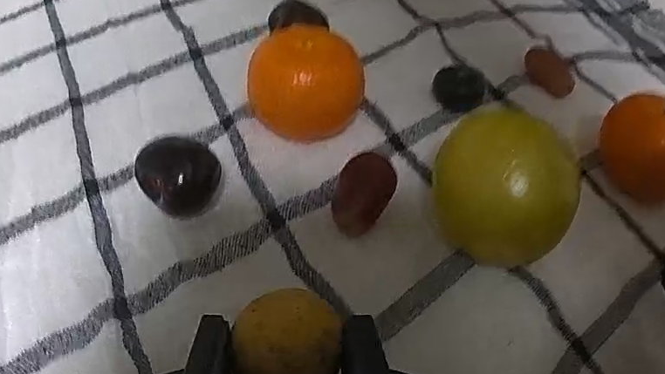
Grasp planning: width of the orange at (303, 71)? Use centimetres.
4.3 cm

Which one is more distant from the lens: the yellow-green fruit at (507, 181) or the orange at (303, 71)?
the orange

